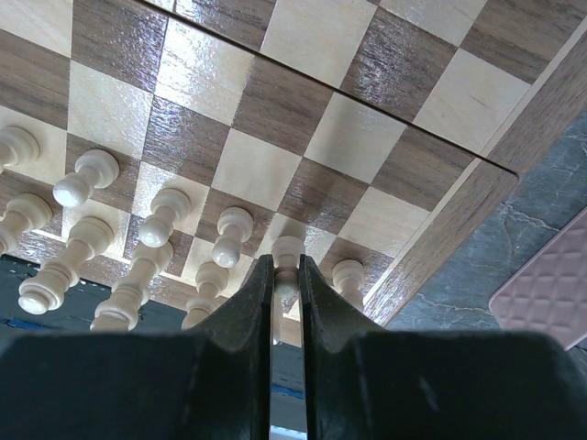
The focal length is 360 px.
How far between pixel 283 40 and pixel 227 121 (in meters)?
0.036

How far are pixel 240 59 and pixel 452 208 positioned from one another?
0.344ft

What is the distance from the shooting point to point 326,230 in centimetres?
16.4

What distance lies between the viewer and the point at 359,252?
171mm

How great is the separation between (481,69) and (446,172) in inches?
1.56

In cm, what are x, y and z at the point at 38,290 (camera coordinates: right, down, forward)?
(-9.5, 2.6, 13.3)

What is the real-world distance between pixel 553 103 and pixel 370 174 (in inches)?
2.71

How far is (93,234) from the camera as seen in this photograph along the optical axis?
16.3 centimetres

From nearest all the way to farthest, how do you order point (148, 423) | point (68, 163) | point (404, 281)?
point (148, 423)
point (68, 163)
point (404, 281)

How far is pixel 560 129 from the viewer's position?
132 millimetres

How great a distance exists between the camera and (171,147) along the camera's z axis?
0.145 metres

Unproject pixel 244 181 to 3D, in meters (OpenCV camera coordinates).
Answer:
(-0.020, -0.017, 0.152)

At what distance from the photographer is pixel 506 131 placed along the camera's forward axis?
13.4 cm

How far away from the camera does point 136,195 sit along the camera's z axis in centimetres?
16.0

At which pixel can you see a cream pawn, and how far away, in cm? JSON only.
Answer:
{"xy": [287, 253], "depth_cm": 16.2}

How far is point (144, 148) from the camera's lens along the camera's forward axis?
5.77 inches

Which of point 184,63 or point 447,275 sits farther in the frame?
point 447,275

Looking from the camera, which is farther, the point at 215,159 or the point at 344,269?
the point at 344,269
